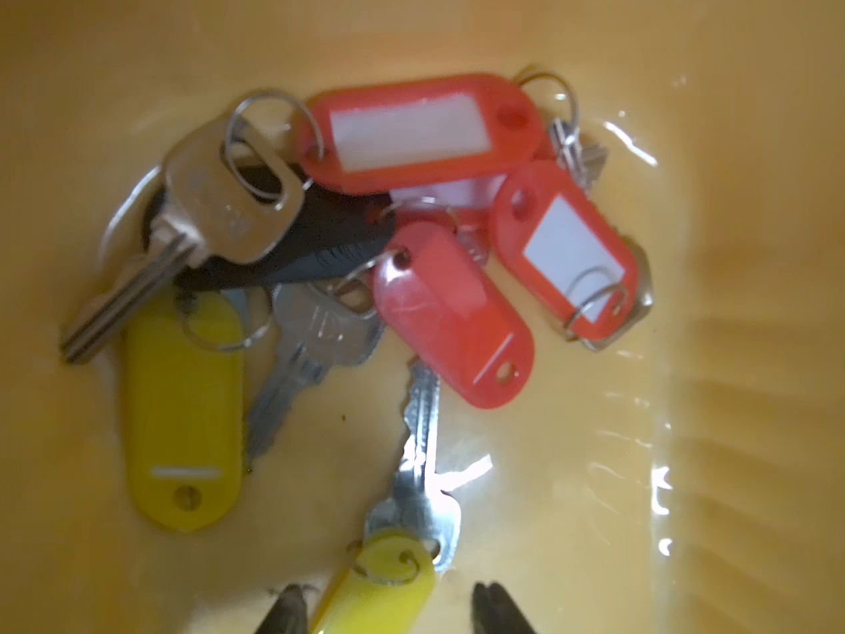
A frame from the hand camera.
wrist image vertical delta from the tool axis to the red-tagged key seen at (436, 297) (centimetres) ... 6 up
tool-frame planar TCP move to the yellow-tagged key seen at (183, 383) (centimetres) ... 4 to the left, then 4 up
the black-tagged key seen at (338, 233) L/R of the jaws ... left
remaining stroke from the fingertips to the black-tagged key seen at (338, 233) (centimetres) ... 3
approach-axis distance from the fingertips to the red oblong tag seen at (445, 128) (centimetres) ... 4
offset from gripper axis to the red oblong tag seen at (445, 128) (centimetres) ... 1 to the right, then 8 up
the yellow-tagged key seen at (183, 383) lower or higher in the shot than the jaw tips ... higher
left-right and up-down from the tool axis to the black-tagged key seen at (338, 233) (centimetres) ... 1 to the left, then 7 up
